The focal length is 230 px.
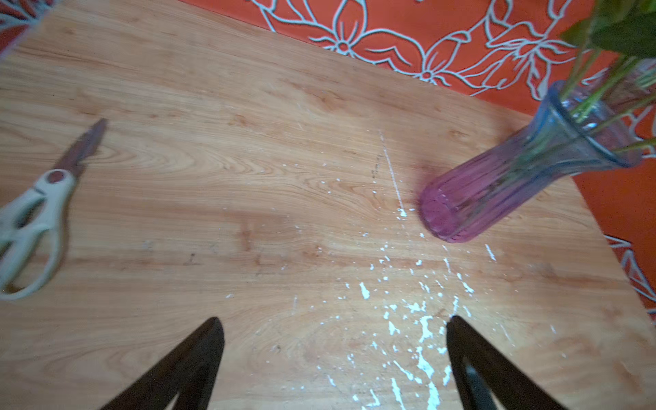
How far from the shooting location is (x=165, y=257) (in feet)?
0.832

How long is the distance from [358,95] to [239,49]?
0.242 m

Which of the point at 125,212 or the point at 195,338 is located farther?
the point at 125,212

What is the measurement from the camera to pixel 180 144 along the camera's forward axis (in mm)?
315

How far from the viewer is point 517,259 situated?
0.417 metres

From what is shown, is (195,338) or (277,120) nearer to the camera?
(195,338)

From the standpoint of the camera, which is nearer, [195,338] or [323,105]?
[195,338]

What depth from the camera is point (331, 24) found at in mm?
504

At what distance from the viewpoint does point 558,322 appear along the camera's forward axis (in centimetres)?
38.2

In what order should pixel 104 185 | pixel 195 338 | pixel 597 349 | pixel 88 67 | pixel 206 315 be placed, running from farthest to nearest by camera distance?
pixel 597 349 → pixel 88 67 → pixel 104 185 → pixel 206 315 → pixel 195 338

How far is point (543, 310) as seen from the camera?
1.261ft

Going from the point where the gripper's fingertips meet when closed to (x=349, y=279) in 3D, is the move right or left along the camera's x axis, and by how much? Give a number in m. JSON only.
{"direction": "right", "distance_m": 0.022}

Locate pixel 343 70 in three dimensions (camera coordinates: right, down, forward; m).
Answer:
(0.021, -0.257, 0.500)

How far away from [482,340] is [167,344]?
0.272 meters

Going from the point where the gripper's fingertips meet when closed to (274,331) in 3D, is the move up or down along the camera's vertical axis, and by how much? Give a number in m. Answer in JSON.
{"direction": "down", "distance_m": 0.088}

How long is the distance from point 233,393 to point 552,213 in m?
0.667

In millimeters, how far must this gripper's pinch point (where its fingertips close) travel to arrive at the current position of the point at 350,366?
214

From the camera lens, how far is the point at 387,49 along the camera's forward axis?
1.797 feet

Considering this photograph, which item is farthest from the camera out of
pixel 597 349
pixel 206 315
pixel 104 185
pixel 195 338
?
pixel 597 349

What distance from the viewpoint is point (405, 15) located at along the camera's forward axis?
49.2cm

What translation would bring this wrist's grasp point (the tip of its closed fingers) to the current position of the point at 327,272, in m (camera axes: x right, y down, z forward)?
(-0.006, 0.041, 0.208)

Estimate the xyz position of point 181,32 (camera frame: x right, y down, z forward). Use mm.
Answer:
(-268, -271, 404)

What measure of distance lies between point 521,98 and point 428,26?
38.0 cm

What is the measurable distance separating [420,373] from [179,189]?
367 mm

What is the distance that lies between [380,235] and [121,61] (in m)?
0.458

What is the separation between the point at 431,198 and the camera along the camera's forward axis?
1.228ft

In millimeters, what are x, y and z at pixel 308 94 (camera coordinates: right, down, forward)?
(-47, -181, 435)
